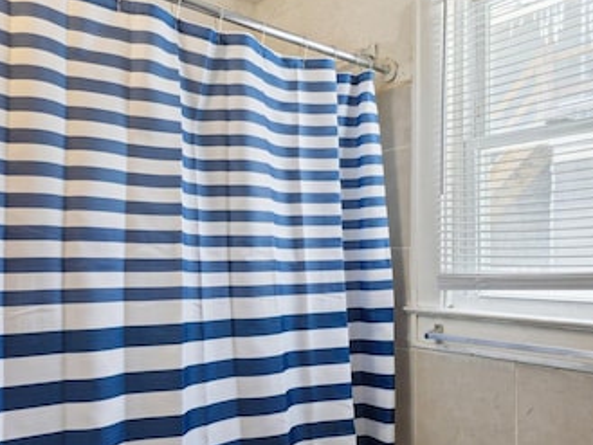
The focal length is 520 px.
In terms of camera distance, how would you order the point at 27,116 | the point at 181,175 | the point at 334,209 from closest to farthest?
the point at 27,116 < the point at 181,175 < the point at 334,209

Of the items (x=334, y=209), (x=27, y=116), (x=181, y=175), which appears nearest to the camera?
(x=27, y=116)

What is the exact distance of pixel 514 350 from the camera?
1.19 metres

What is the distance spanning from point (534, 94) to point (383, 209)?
17.8 inches

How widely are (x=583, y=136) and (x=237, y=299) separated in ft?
2.79

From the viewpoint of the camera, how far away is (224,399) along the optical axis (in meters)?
1.18

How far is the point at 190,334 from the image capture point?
1125mm

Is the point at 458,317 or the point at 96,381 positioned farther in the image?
the point at 458,317

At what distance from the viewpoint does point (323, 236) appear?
1.39 metres

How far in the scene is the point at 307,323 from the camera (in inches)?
52.6

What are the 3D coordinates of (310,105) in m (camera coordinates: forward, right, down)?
(1.44, 0.04, -0.31)

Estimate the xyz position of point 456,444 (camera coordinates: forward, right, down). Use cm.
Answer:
(129, 41, 57)

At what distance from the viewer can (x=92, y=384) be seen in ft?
3.14

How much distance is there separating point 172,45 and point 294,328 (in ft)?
2.40

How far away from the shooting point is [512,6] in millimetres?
1328

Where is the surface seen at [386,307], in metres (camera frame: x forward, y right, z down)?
(1.41, 0.24, 0.24)

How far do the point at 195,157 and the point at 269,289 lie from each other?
36cm

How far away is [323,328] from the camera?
135cm

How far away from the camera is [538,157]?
1.25 metres

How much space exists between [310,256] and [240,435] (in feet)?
1.58

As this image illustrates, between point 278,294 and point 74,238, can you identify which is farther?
point 278,294

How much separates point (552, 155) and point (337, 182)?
0.51 m

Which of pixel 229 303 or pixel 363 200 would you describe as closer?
pixel 229 303
